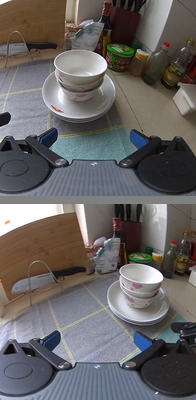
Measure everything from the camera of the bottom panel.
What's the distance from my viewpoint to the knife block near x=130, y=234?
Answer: It's about 44.0 cm away.
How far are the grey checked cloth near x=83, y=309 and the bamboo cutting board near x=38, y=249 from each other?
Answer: They're about 27.3 cm apart.
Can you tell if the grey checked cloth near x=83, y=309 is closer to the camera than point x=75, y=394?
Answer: nope
